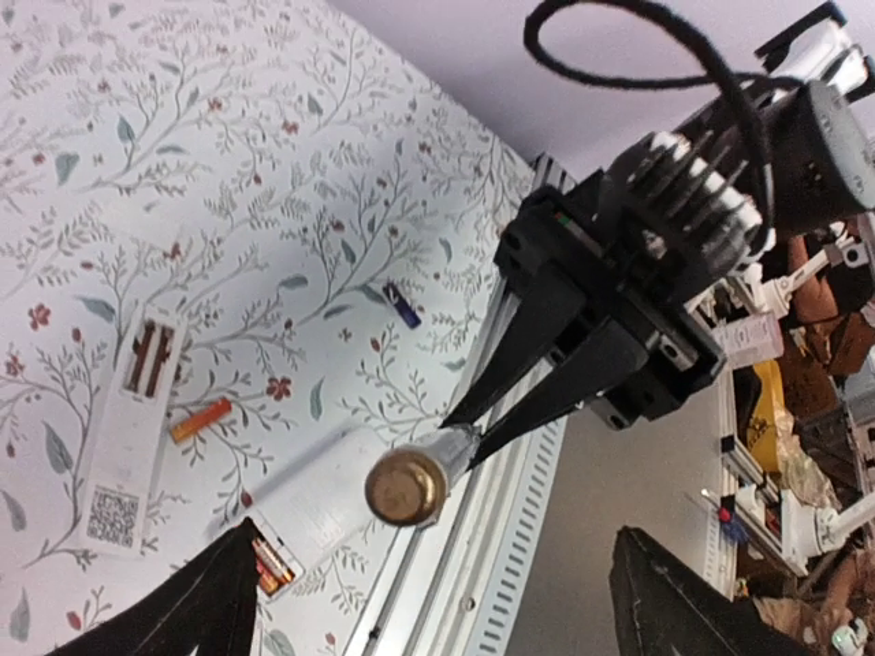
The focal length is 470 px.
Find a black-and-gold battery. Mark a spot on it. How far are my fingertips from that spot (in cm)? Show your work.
Where the fingertips would meet: at (435, 557), depth ≈ 9.4 cm
Black-and-gold battery: at (405, 485), depth ≈ 7.2 cm
Ahead = object depth − fingertip depth = 7.2 − 9.4 = -2.2 cm
Right of the fingertips ≈ -0.5 cm
Down from the fingertips ≈ -2.5 cm
Straight-line distance = √(ahead² + right² + down²) = √((-2.2)² + (-0.5)² + (-2.5)²) = 3.4 cm
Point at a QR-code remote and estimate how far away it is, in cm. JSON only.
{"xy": [114, 509], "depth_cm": 19.1}
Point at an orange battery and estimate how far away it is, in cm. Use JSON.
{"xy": [220, 409], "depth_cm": 26.1}
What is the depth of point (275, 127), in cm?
38.8
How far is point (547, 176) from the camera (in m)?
0.647
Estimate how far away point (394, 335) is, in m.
0.372
